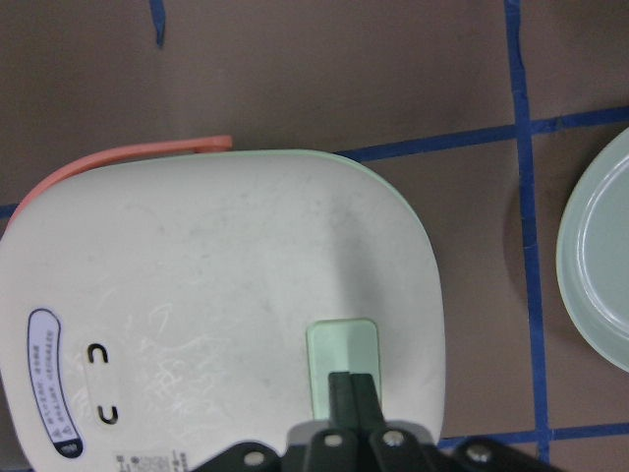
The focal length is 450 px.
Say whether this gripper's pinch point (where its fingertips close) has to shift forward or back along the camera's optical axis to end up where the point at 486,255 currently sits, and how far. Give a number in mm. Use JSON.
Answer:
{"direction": "forward", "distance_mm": 177}

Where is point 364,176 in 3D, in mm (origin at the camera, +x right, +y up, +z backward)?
(16, 21, -171)

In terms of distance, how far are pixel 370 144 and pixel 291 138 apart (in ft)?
0.189

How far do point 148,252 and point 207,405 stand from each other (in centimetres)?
6.2

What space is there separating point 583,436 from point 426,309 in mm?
286

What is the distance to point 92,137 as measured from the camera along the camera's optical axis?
348mm

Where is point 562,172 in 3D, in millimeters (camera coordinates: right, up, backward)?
(171, 43, -321)

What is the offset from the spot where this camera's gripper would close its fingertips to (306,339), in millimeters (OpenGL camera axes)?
(-16, 21, -5)

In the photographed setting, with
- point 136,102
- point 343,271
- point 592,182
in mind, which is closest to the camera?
point 343,271

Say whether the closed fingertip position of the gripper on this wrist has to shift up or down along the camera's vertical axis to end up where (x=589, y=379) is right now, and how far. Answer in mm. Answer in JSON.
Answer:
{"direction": "down", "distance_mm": 52}

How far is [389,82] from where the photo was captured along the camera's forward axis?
32.0 cm

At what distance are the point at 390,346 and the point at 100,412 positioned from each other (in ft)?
0.380

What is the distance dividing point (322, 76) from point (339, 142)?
0.156 feet

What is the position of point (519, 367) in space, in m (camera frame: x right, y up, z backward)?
(0.154, -0.104, -0.351)

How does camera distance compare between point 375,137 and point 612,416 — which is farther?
point 612,416

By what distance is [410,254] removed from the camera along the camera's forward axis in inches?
6.56

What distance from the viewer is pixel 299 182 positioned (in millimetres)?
162

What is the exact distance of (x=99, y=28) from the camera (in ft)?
1.088

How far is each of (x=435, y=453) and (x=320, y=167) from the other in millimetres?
100

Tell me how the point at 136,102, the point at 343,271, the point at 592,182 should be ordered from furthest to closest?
the point at 136,102 > the point at 592,182 > the point at 343,271

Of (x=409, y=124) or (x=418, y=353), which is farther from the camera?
(x=409, y=124)

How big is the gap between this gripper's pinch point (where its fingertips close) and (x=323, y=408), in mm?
14

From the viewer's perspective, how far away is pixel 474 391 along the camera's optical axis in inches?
14.13

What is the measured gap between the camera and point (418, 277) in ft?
0.549

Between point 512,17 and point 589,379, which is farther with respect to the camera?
point 589,379

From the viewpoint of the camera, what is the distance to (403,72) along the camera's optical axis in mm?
318

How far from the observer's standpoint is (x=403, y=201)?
17.9 centimetres
